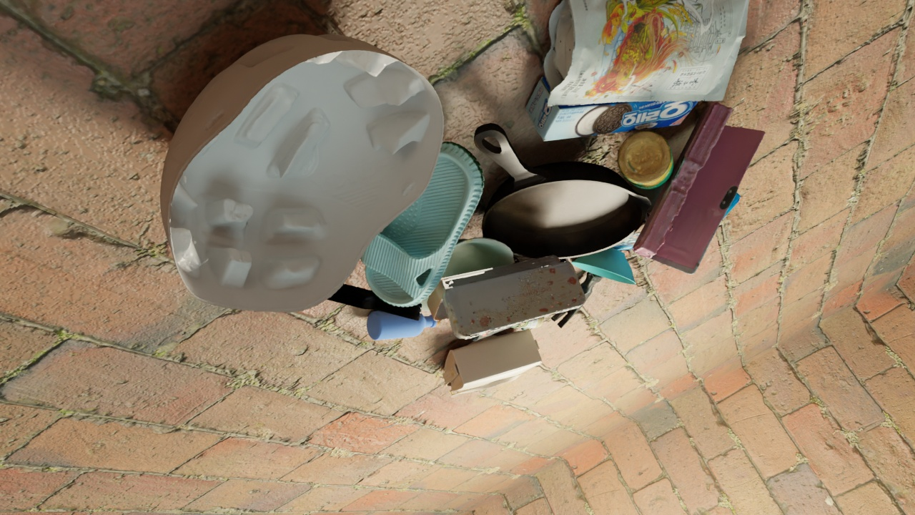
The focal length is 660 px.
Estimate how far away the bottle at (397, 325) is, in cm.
110.6
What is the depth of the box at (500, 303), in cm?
97.7
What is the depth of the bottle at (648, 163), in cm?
92.8
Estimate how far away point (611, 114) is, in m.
0.792
